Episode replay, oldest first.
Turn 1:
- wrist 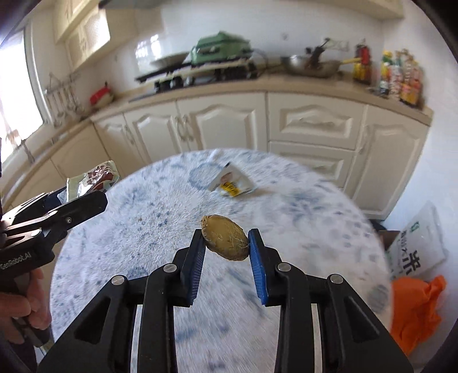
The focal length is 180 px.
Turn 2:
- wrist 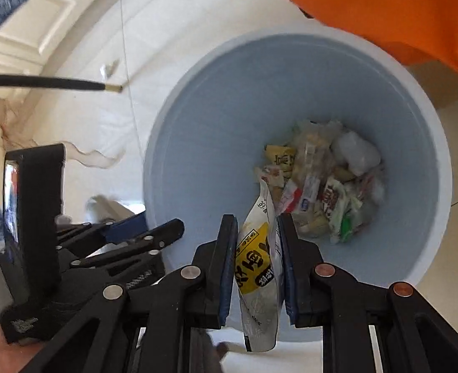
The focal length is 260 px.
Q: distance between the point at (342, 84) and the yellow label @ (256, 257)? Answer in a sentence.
The distance is about 196 millimetres.
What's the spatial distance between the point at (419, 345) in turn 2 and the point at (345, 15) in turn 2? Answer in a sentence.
It's about 201 millimetres.
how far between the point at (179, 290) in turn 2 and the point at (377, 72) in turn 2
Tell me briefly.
About 174 millimetres, straight-line.
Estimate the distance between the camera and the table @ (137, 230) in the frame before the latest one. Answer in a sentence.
It's roughly 254 millimetres from the lens.
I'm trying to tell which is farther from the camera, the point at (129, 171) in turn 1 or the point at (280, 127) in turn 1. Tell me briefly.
Probably the point at (129, 171) in turn 1.
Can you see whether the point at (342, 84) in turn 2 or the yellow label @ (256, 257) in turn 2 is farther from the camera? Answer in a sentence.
It's the point at (342, 84) in turn 2.
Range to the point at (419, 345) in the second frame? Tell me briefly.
Somewhere near 43 millimetres.
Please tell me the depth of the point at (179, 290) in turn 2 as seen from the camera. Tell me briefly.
72 millimetres or so.
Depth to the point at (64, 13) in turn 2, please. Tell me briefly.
Around 618 millimetres.
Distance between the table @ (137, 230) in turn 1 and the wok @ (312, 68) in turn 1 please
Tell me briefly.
About 826 millimetres.
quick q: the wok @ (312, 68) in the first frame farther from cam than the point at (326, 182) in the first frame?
yes
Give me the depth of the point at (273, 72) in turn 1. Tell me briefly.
About 735 millimetres from the camera.
